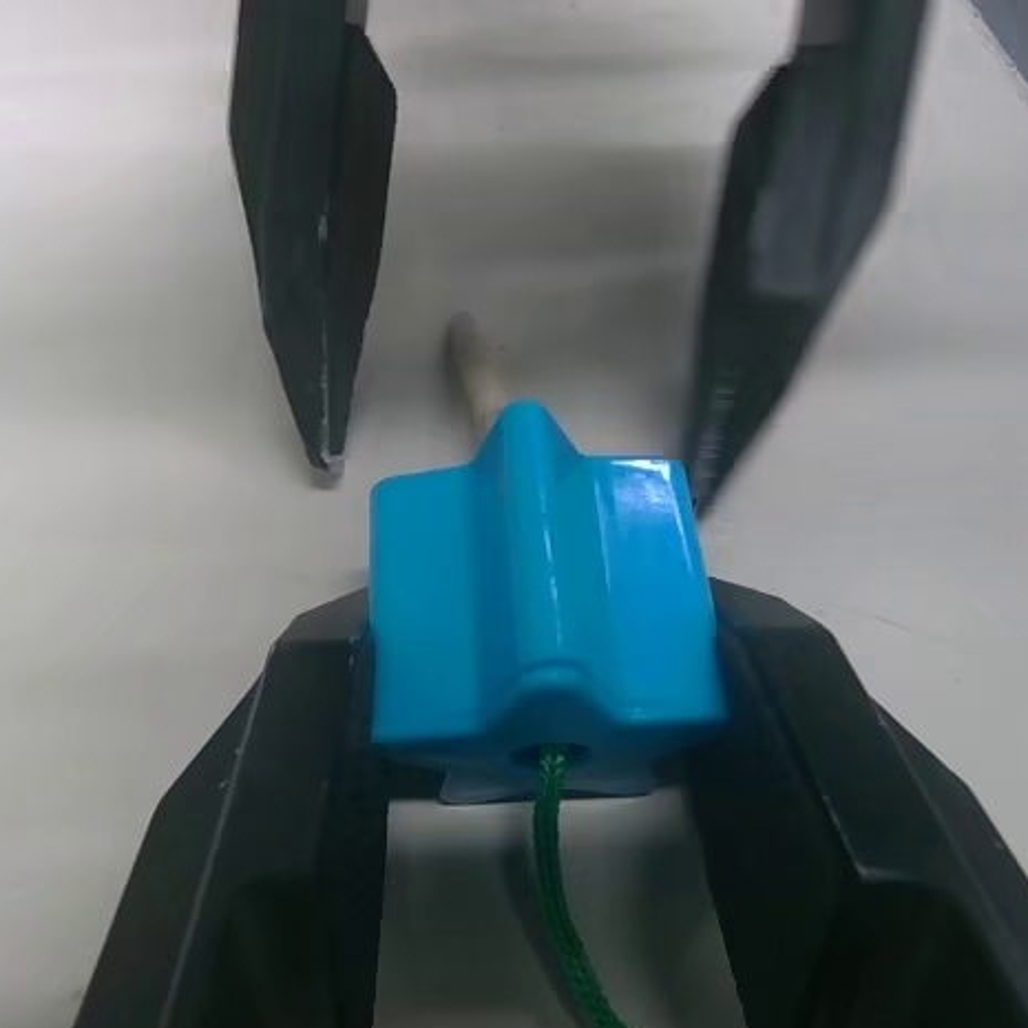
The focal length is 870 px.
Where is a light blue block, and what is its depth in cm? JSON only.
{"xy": [540, 609], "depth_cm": 7.0}
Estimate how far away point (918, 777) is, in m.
0.06
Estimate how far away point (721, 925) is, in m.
0.07
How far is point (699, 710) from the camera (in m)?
0.07
